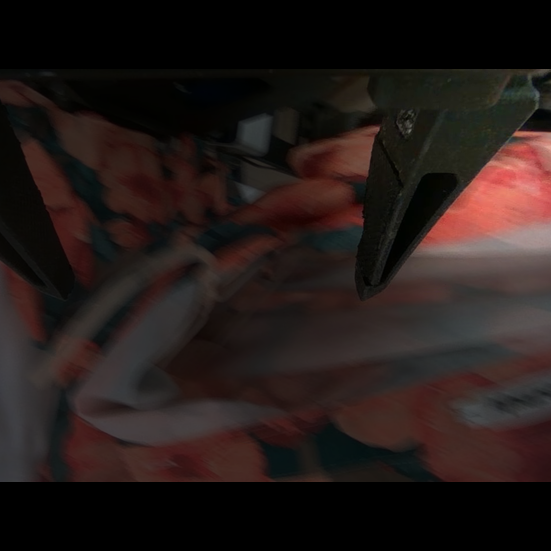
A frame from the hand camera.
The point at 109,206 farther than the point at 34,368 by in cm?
My estimate is 8.3 cm.
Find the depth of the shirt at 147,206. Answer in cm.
39.5 cm from the camera.
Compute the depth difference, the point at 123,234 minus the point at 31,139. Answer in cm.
Depth difference is 5.6 cm.
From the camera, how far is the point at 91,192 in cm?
35.1 cm.
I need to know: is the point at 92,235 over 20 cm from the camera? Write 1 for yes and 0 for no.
1
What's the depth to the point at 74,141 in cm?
Around 35.0 cm.
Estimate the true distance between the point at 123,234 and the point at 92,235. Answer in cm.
~4.3 cm
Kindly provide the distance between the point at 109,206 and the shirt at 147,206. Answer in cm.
The distance is about 4.3 cm.
